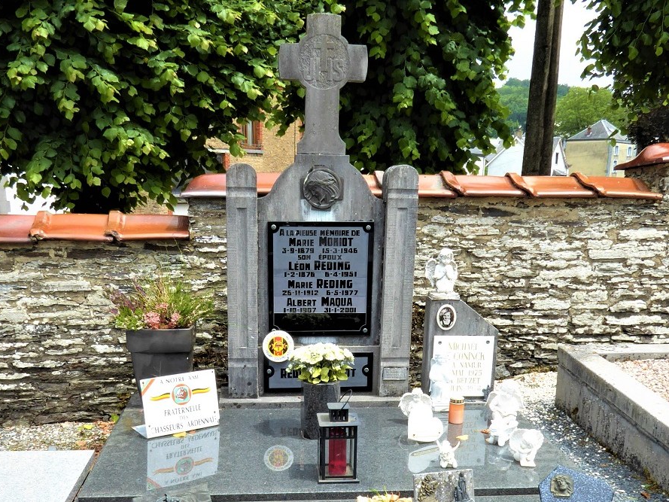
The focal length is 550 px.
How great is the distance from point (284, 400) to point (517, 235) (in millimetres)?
2798

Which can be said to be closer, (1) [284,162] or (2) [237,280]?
(2) [237,280]

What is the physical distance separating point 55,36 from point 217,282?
2.88m

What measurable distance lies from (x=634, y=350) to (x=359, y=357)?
2508 millimetres

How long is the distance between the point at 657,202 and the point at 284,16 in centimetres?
476

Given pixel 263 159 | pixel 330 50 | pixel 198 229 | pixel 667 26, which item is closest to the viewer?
pixel 330 50

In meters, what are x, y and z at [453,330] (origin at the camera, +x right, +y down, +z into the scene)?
(0.94, 0.63, 4.36)

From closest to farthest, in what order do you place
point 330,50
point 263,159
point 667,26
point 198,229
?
point 330,50, point 198,229, point 667,26, point 263,159

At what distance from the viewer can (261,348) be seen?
4.33 m

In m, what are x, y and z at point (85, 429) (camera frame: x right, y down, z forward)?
(-2.16, 1.55, 4.69)

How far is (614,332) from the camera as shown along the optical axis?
18.5 feet

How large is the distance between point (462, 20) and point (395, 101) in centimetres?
150

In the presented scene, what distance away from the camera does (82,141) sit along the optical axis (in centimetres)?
575

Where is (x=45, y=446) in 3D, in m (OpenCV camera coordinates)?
(-2.34, 1.58, 4.37)

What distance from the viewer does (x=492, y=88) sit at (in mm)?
7316

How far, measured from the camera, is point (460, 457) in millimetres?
3524

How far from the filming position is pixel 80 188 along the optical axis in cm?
556

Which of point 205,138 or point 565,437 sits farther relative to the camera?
point 205,138

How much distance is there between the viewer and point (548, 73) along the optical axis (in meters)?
8.72

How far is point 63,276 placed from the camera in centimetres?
470

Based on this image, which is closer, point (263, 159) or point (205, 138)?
point (205, 138)

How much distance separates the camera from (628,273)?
5550mm

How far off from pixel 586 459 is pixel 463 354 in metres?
1.12
